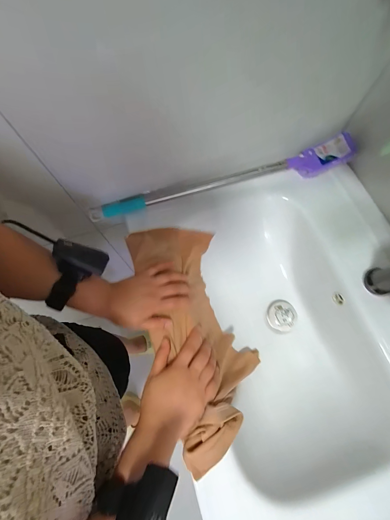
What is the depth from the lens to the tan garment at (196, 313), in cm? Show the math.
Opposite edges: (146, 230), (212, 469)
Actual size across the view ~ 47.7 cm
Size in pixels = sqrt((212 - 146)**2 + (469 - 230)**2) = 248 px
Focal length ~ 230 px
Depth = focal length * actual size / size in pixels = 230 * 47.7 / 248 = 44.2 cm
